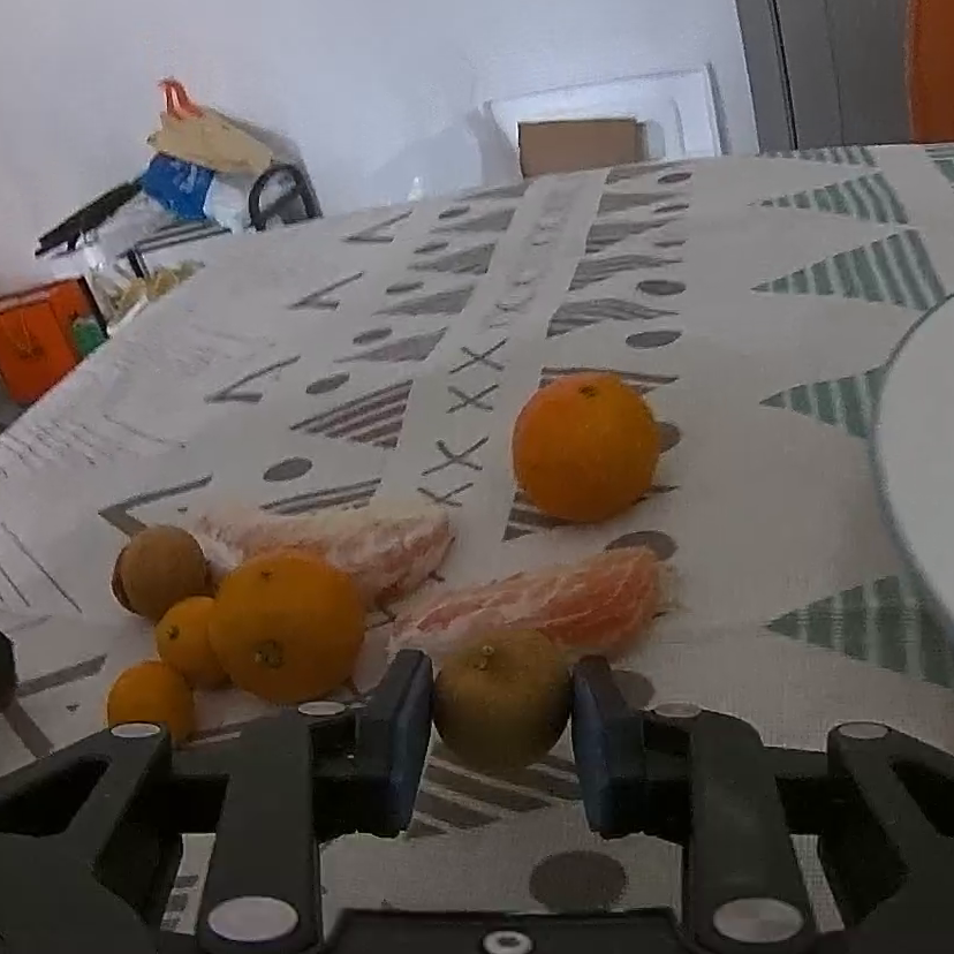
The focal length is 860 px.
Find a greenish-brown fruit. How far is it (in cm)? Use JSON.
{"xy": [501, 697], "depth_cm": 12.4}
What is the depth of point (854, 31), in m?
1.362
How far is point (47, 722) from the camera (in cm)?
22.6
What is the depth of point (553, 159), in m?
1.663
